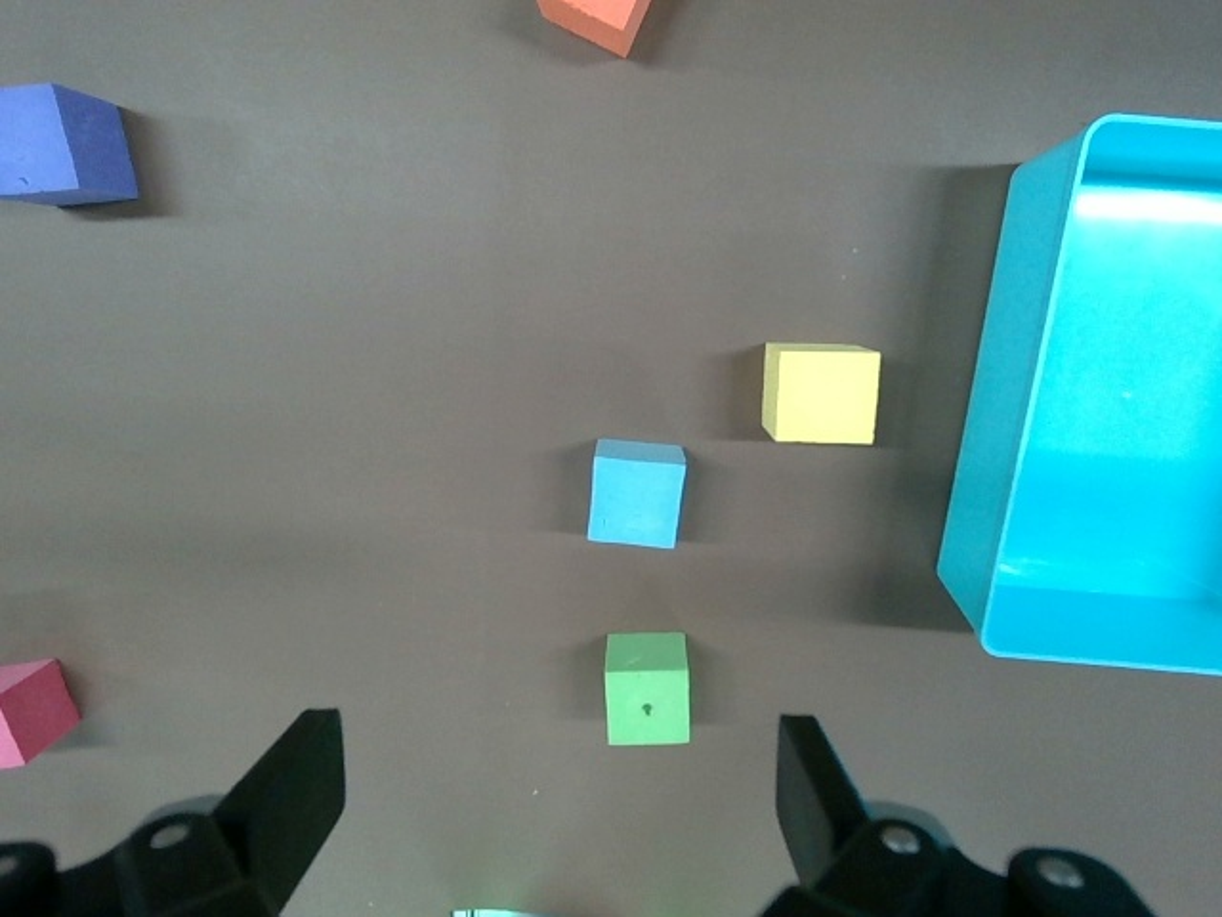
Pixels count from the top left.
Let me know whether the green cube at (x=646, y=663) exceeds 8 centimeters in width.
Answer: no
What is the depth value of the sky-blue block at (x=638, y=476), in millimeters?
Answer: 493 millimeters
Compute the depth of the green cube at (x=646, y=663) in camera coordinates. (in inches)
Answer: 21.1 inches
